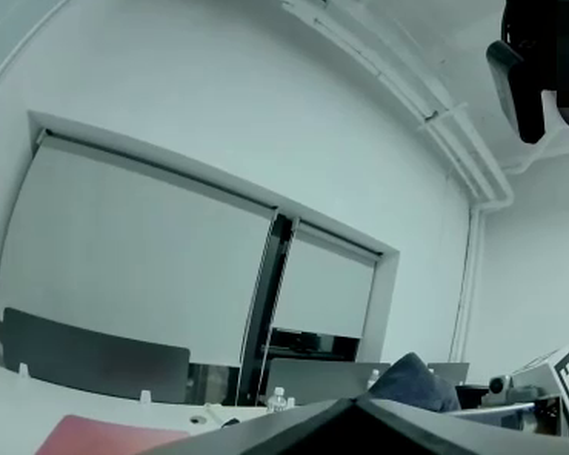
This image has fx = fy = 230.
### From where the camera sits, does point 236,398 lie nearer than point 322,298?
Yes

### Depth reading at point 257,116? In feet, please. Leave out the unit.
4.1

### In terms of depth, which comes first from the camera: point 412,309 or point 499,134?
point 412,309

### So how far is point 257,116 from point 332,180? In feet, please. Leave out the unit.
1.7

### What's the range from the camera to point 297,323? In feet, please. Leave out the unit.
4.3

